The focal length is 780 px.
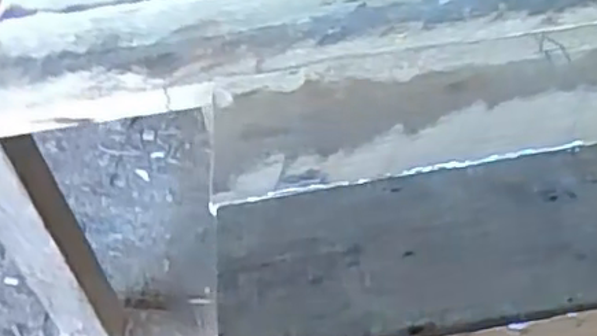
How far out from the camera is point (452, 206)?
2.015ft

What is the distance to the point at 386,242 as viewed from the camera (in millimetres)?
589

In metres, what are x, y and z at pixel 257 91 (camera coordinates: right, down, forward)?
(-0.037, -0.073, 0.774)

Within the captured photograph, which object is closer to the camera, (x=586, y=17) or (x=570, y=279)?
(x=570, y=279)

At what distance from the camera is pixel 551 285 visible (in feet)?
1.74

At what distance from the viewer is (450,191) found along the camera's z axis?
0.63 m

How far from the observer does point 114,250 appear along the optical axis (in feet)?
6.63

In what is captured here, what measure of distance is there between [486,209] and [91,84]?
43.7 cm

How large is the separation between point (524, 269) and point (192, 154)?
5.731 ft

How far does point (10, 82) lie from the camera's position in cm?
86.9

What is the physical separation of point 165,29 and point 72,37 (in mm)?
101

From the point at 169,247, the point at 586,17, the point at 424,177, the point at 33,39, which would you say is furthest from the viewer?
the point at 169,247

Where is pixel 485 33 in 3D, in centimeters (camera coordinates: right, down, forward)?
(19.6, -14.1, 81.2)

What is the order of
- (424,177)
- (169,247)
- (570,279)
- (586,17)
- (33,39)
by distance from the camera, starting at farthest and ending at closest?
(169,247) → (33,39) → (586,17) → (424,177) → (570,279)

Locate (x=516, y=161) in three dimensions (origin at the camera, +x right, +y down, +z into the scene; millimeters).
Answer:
(185, -6, 647)

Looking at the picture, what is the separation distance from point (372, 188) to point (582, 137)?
0.19 metres

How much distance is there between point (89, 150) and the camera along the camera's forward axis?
2316 mm

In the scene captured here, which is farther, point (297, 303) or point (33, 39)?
point (33, 39)

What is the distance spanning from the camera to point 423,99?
28.65 inches

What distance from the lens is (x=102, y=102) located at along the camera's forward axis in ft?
2.69

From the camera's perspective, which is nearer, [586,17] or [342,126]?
[342,126]

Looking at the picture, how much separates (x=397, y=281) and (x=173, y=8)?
1.695 feet

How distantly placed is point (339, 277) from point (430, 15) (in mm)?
390
